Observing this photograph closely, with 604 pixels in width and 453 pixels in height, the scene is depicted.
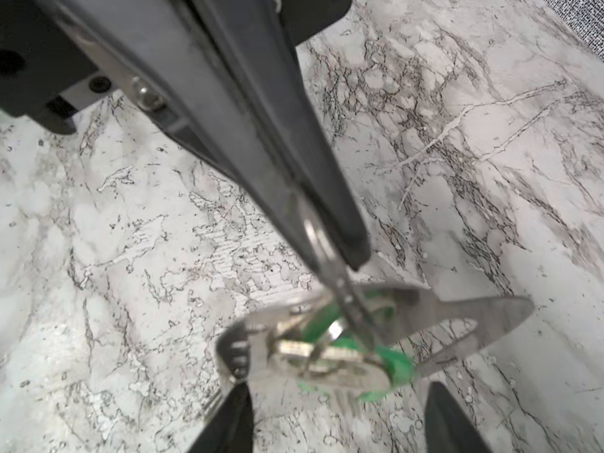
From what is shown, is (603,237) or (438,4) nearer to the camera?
(603,237)

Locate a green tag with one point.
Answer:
(395, 362)

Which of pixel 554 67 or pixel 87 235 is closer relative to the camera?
pixel 87 235

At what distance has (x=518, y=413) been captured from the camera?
26.0 centimetres

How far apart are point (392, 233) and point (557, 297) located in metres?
0.14

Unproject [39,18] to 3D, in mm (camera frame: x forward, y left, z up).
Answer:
(85, 56, 42)

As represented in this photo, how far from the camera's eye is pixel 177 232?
31.1cm

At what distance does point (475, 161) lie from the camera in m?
0.36

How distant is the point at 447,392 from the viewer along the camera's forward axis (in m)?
0.09

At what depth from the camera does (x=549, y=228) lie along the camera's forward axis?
0.33 meters

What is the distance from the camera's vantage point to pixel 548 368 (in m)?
0.28

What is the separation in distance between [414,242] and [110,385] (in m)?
0.23

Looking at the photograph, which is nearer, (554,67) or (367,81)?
(367,81)

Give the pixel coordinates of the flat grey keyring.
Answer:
(472, 320)

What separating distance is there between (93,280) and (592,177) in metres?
0.46

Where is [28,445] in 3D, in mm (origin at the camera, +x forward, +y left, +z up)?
(246, 152, -114)

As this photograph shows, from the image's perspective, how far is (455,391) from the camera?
26.6 centimetres

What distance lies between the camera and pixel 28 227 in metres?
0.31

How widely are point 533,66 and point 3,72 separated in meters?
0.53
